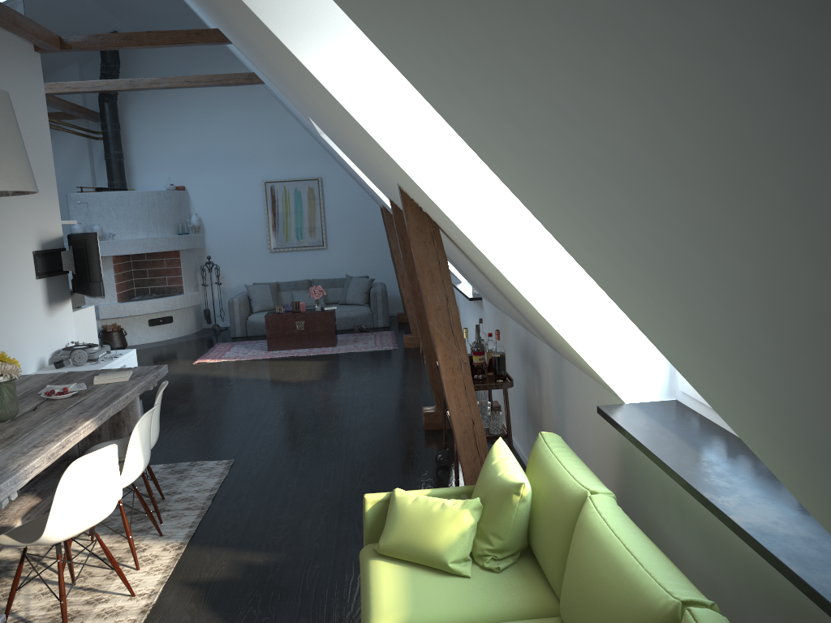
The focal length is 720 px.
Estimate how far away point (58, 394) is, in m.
4.215
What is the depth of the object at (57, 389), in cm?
441.6
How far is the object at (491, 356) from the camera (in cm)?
443.8
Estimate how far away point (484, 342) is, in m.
4.598
